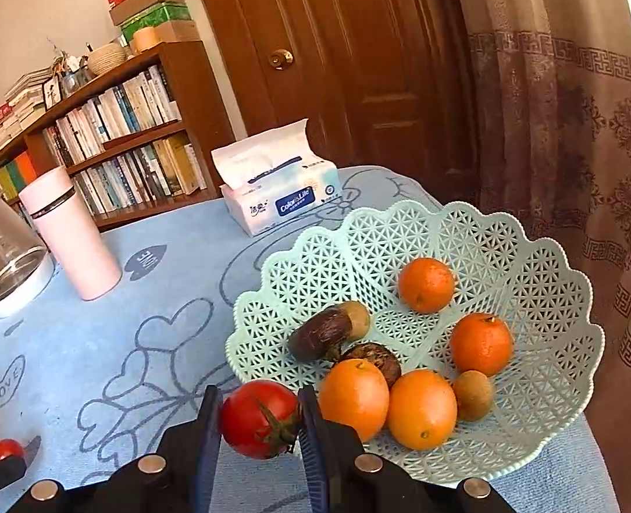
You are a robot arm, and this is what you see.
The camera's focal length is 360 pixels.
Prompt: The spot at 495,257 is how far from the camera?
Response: around 9.4 in

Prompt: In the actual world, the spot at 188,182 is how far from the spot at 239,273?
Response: around 36.3 in

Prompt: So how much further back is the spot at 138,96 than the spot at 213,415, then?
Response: around 36.8 in

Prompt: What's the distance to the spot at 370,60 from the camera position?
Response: around 39.6 in

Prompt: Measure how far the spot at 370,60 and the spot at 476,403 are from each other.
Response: around 43.2 in

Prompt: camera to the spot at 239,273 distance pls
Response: around 13.4 in

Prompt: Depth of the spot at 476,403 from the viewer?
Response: around 6.3 in

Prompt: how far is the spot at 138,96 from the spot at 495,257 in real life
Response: around 47.3 in

